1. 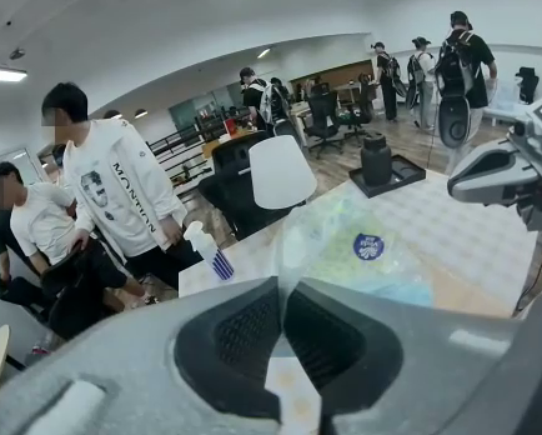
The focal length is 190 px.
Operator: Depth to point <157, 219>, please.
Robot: 0.91 m
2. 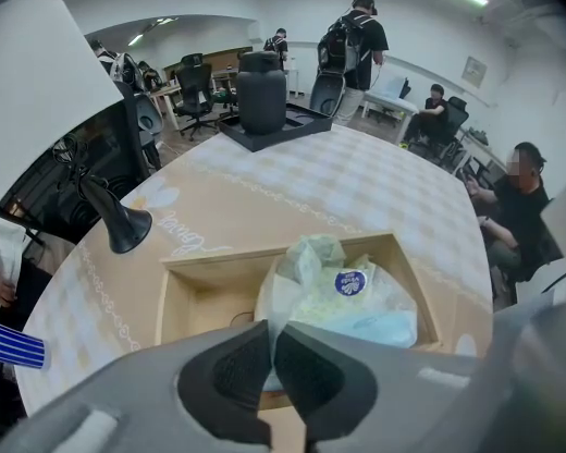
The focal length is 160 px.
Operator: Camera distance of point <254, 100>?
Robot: 0.37 m
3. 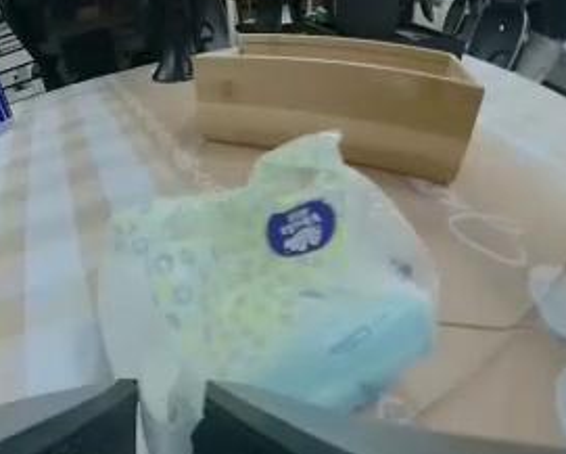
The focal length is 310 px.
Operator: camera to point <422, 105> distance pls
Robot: 0.24 m
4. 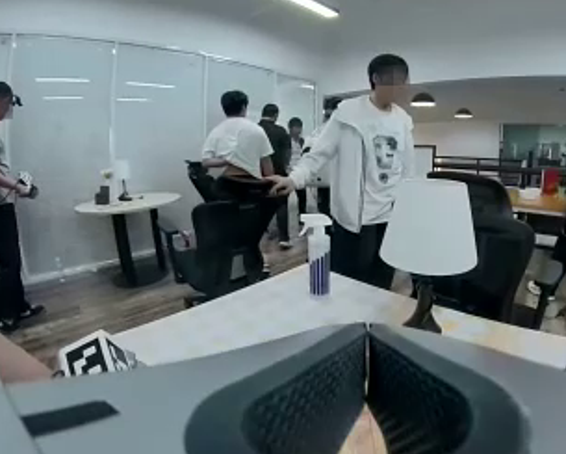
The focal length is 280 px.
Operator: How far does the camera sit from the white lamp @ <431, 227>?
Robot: 0.48 m
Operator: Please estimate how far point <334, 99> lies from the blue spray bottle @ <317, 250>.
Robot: 4.46 m
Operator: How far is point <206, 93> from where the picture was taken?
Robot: 3.40 m
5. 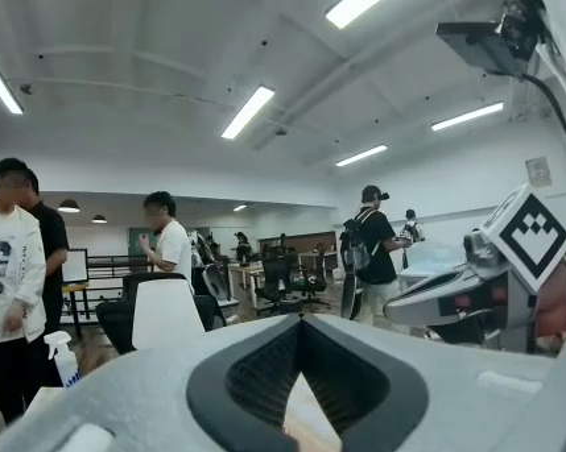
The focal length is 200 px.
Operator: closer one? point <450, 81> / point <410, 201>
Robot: point <450, 81>
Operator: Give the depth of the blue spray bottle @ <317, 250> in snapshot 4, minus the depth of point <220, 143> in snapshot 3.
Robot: 0.47 m
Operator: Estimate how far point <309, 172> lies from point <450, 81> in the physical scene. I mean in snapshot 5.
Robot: 3.92 m
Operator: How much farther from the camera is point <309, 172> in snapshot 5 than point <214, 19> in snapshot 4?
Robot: 2.23 m
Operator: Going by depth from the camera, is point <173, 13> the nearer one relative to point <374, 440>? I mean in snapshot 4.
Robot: no
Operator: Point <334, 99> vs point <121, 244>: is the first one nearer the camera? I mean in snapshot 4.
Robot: no
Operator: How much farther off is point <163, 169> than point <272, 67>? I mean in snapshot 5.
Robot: 0.87 m
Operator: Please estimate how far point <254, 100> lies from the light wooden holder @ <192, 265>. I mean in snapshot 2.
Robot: 0.43 m
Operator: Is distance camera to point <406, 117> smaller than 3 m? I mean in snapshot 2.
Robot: yes
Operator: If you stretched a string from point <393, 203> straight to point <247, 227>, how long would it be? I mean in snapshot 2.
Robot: 0.29 m
